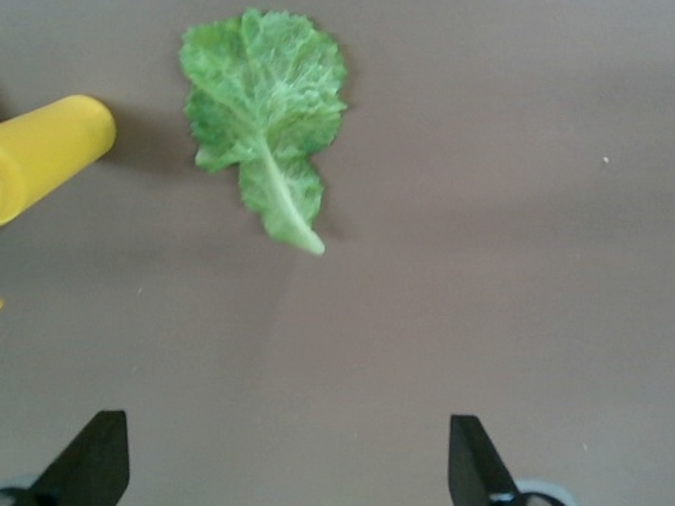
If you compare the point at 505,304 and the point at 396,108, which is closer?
the point at 396,108

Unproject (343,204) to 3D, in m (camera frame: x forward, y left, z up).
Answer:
(0.421, -0.005, 0.037)

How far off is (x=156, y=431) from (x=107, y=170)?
26.1cm

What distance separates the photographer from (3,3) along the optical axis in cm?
36.1

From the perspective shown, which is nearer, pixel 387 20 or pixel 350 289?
pixel 387 20

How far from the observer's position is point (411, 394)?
1.643 ft

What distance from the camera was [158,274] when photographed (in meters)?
0.452

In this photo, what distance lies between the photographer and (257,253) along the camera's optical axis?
441 mm

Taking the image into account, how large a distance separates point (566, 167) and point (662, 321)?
0.548 ft

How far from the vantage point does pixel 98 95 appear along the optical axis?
0.388 metres

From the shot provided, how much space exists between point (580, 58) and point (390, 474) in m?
0.407

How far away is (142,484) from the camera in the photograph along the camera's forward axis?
561 millimetres

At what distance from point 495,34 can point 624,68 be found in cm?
9.3

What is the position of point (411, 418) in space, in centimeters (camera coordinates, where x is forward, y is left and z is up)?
(51.3, -6.8, -15.3)

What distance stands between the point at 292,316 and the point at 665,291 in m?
0.306

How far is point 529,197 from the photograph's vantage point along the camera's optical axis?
1.360 ft

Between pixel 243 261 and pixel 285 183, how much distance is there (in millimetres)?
86

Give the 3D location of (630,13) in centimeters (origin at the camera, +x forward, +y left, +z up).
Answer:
(35.6, -19.4, 15.8)

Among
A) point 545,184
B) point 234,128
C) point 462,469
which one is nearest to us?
point 462,469

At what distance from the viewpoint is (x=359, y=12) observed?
35.9cm

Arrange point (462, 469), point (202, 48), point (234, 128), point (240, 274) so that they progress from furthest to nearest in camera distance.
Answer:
point (240, 274), point (234, 128), point (202, 48), point (462, 469)

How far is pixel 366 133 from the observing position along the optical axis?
0.396 m

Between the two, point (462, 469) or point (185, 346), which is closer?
point (462, 469)
